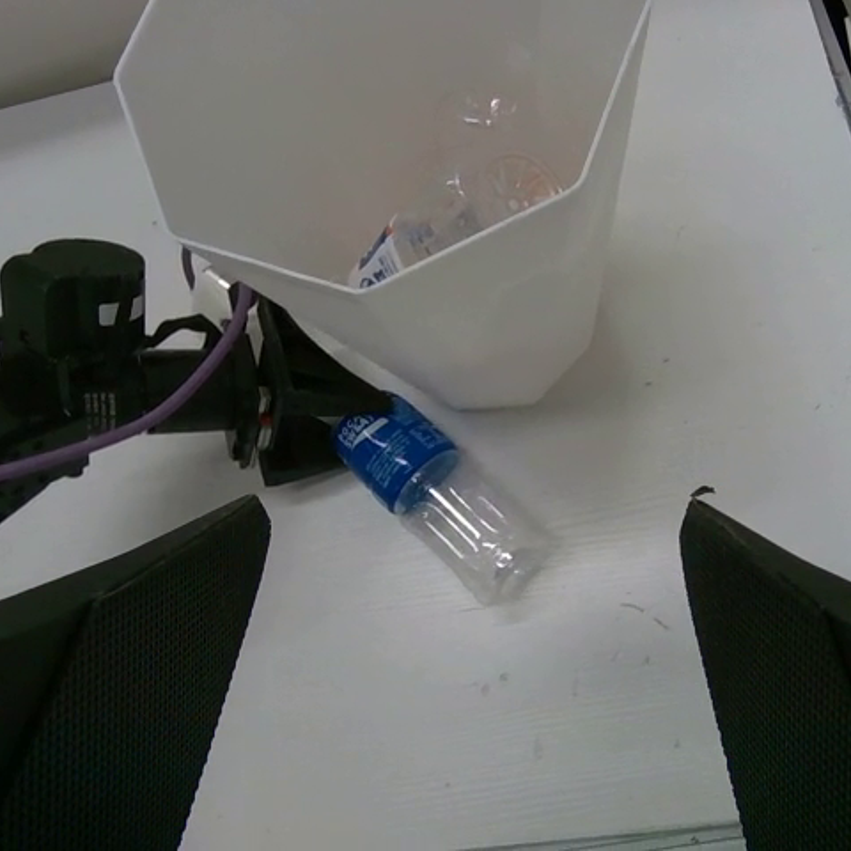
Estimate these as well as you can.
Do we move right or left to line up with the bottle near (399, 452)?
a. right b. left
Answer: b. left
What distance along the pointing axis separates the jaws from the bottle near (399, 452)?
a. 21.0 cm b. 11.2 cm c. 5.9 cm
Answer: a. 21.0 cm
